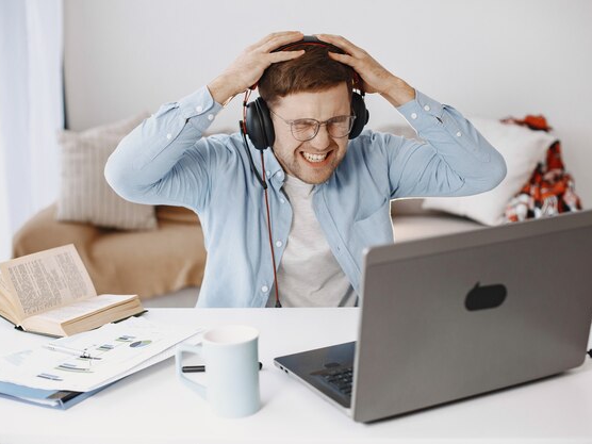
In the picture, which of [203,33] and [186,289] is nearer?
[186,289]

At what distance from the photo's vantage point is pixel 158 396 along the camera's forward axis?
1.07 metres

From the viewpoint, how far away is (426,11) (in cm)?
357

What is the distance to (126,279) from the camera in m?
2.97

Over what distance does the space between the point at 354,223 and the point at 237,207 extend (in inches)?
10.7

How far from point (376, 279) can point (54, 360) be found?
0.60 meters

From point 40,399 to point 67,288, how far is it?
1.37 ft

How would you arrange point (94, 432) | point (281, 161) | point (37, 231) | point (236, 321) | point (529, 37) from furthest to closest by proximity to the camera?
point (529, 37) > point (37, 231) > point (281, 161) > point (236, 321) > point (94, 432)

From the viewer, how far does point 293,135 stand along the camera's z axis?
157cm

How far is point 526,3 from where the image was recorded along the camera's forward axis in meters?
3.52

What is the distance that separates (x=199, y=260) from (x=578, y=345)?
82.8 inches

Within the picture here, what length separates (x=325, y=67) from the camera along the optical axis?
1.52 metres

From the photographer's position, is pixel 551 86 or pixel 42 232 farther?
pixel 551 86

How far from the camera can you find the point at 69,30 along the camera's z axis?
3.70 metres

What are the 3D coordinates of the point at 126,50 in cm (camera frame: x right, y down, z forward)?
(-87, -88, 372)

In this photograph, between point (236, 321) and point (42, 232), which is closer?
point (236, 321)

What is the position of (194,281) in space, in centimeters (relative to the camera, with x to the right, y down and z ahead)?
(-42, 25, 301)

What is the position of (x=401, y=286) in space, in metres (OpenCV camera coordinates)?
(0.13, 0.08, 0.88)

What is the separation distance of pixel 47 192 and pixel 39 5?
0.88 meters

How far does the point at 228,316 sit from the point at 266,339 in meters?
0.16

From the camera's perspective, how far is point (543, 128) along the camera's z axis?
3396 millimetres

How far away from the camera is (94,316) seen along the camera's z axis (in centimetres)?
135

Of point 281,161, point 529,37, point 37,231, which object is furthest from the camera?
point 529,37
